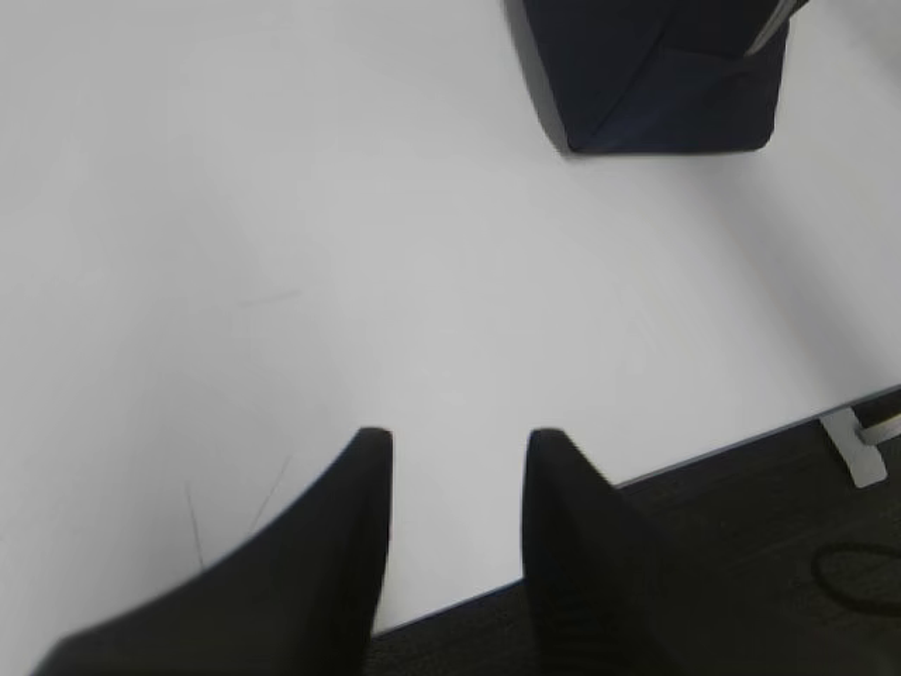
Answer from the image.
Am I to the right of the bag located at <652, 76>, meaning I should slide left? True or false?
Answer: false
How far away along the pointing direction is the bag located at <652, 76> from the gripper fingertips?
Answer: 13.0in or so.
